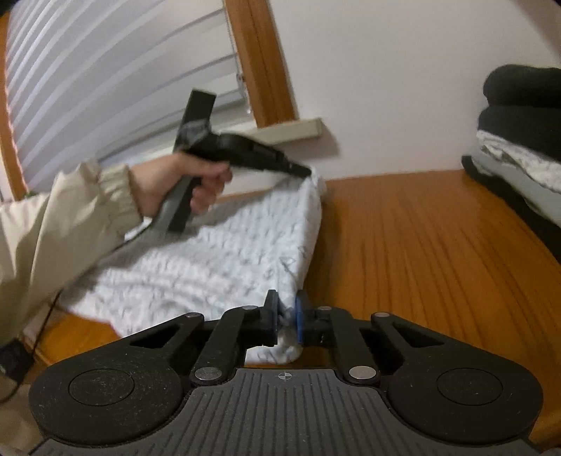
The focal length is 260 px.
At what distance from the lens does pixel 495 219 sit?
0.686 feet

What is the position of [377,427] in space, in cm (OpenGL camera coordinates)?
(1.7, -3.8, -3.9)

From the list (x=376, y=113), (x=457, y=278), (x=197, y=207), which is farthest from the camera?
(x=376, y=113)

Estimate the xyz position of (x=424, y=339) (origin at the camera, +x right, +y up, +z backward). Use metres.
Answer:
(0.043, -0.034, -0.071)

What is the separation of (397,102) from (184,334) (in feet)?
1.466

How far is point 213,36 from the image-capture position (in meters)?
0.429

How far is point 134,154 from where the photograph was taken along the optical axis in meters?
0.595

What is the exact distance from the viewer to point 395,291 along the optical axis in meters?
0.179

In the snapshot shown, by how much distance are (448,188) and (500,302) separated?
0.700ft

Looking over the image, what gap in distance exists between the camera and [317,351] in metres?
0.147

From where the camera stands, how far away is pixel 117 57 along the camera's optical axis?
463mm

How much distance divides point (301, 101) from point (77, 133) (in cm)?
68.8

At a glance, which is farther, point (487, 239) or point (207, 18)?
point (207, 18)

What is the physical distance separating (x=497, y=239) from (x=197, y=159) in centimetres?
31.7

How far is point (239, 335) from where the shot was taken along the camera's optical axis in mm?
77

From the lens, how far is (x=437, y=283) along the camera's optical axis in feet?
0.555

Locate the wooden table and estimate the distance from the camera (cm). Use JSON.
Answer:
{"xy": [421, 246], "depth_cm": 21.6}

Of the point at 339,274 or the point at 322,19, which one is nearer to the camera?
the point at 339,274
